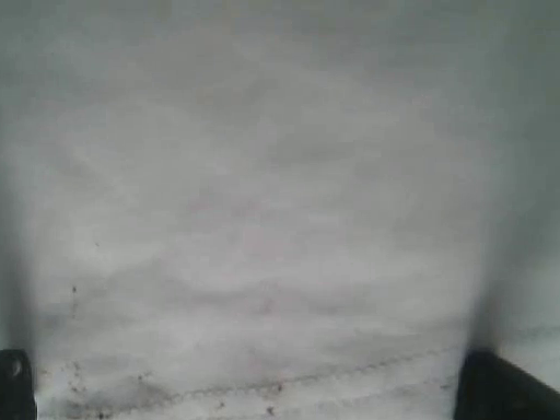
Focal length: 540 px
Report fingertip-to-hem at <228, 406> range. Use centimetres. 1.0
